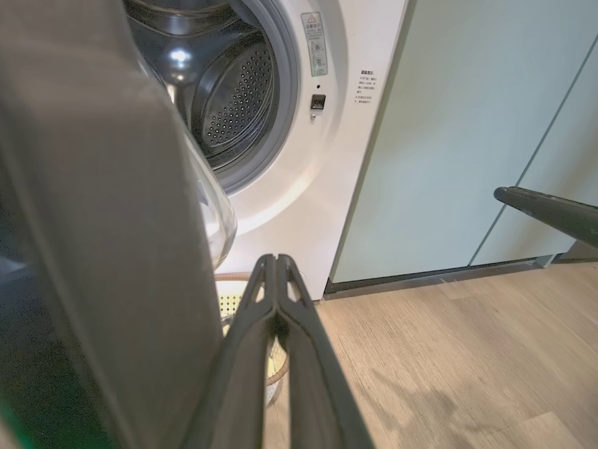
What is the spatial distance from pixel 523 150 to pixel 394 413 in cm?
57.1

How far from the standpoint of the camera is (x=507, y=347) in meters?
0.776

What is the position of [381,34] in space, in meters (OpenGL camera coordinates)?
(0.110, 0.253, -0.410)

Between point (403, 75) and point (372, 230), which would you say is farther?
point (372, 230)

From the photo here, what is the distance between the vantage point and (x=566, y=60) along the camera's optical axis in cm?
53.3

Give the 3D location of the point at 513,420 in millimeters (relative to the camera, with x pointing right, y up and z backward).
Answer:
(423, -387, -625)

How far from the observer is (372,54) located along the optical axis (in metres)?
0.420

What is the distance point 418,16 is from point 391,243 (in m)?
0.420

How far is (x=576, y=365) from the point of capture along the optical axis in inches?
30.22

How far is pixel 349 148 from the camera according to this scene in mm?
504

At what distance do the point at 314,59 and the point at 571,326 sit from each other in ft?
3.259

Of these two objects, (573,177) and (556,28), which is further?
(573,177)

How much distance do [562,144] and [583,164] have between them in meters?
0.128

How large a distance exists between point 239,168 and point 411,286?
2.004ft

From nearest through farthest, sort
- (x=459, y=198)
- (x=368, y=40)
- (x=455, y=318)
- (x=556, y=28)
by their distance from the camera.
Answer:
(x=368, y=40)
(x=556, y=28)
(x=459, y=198)
(x=455, y=318)

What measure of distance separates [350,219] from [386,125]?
18.6 cm

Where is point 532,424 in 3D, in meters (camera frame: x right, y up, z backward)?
(0.461, -0.395, -0.624)

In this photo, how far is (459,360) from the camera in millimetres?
716

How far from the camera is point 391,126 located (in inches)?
19.79

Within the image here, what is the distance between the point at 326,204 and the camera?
1.845 feet

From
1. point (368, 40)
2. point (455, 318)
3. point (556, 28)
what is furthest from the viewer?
point (455, 318)

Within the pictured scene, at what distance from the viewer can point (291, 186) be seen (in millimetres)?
534

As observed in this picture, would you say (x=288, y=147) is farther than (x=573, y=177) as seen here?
No
